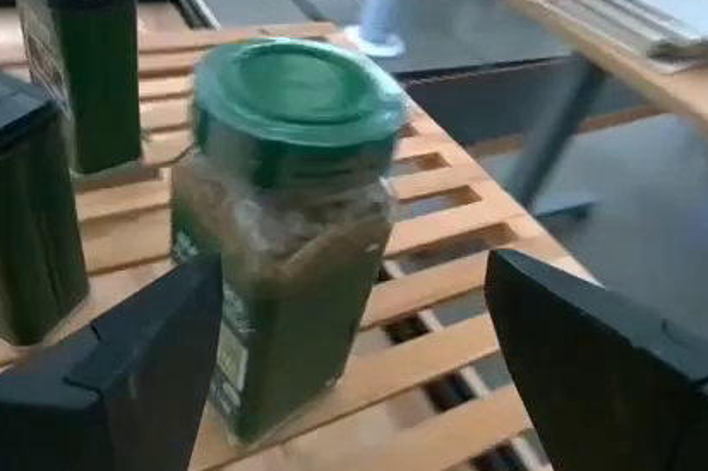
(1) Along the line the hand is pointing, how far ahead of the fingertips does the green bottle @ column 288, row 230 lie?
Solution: The approach depth from the fingertips to the green bottle @ column 288, row 230 is about 1.1 centimeters.
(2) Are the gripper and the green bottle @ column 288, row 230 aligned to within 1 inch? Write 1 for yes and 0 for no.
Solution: 1
